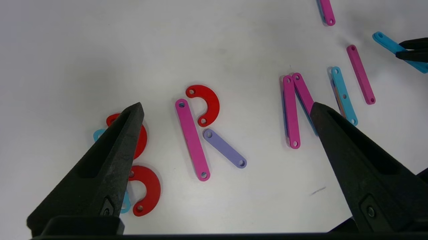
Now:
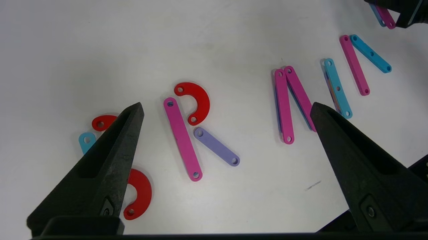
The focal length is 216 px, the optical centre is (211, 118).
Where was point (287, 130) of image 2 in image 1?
[293, 134]
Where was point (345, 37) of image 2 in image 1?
[352, 47]
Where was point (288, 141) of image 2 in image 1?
[294, 146]
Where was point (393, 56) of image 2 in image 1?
[398, 66]
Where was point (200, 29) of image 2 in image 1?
[212, 35]
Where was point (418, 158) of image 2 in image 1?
[424, 168]
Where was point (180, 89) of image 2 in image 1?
[192, 91]
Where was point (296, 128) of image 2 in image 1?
[303, 133]
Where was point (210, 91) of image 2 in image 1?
[220, 94]
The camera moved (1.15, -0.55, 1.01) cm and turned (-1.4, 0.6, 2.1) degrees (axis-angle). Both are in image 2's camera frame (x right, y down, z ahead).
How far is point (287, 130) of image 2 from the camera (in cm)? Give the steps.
In image 1: (293, 134)
Lens distortion: small
With the camera's turn undone = (293, 134) rotated by (1.4, -0.6, -2.1) degrees = (291, 126)
Disparity in x = 291 - 287 = 4 px, too small to triangulate
Estimated depth ≈ 36.4 cm
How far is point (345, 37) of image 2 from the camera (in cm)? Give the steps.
In image 1: (352, 47)
Lens distortion: small
With the camera's turn undone = (352, 47) rotated by (1.4, -0.6, -2.1) degrees = (347, 36)
Disparity in x = 347 - 345 = 2 px, too small to triangulate
Estimated depth ≈ 42.3 cm
